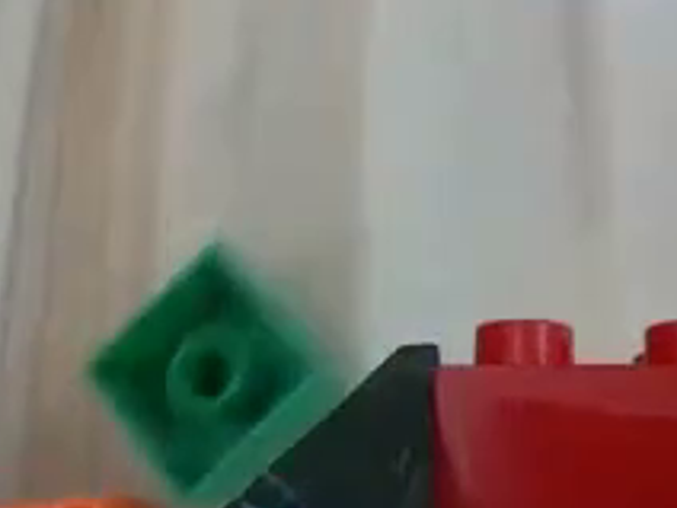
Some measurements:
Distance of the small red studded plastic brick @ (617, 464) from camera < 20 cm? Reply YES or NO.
YES.

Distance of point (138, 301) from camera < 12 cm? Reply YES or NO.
NO.

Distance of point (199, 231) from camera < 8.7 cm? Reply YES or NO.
NO.

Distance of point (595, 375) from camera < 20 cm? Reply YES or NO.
YES.

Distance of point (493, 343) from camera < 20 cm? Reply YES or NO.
YES.

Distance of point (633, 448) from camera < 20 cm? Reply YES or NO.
YES.

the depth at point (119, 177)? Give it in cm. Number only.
22.4

